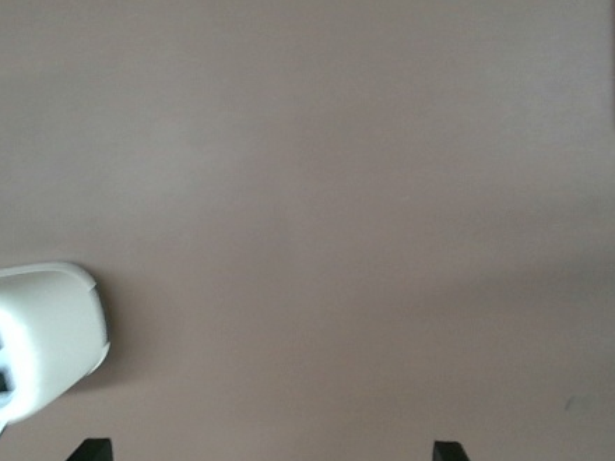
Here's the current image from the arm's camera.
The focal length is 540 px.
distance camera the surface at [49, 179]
24.7 in
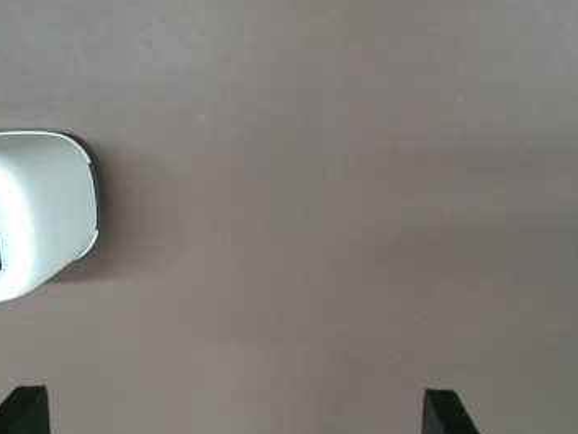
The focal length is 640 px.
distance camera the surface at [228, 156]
25.3 in
